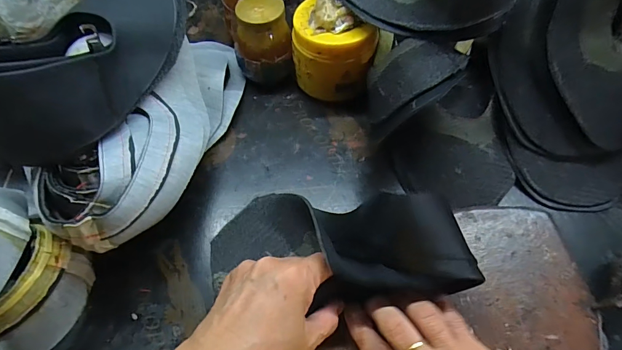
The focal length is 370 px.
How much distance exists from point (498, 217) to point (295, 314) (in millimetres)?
230

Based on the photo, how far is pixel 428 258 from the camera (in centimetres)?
27.1

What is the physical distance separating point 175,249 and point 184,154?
9.8cm

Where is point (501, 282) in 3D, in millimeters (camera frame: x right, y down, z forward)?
(165, 94, 329)

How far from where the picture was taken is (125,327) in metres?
0.319

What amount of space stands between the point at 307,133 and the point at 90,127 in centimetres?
22.5

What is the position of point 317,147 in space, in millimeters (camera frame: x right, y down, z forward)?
(6, -30, 421)

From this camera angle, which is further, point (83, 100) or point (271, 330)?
point (83, 100)

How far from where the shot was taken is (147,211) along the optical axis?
11.66 inches

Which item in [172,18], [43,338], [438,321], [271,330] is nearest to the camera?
[271,330]

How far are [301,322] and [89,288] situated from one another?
0.220 metres

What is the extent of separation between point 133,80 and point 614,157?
487 mm

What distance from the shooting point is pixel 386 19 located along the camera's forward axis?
366 millimetres

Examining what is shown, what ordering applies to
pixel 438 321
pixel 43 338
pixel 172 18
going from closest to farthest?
1. pixel 438 321
2. pixel 43 338
3. pixel 172 18

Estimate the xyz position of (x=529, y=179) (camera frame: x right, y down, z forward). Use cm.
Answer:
(22.2, 0.6, 39.2)

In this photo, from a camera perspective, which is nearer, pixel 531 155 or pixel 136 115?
pixel 136 115

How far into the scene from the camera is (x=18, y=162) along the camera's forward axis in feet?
0.876

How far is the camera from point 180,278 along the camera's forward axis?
1.126ft

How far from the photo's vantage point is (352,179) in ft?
1.315

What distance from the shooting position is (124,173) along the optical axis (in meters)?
0.286

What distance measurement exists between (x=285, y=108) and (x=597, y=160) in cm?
33.6

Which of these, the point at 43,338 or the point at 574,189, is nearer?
the point at 43,338

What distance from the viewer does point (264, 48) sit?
42.1 cm
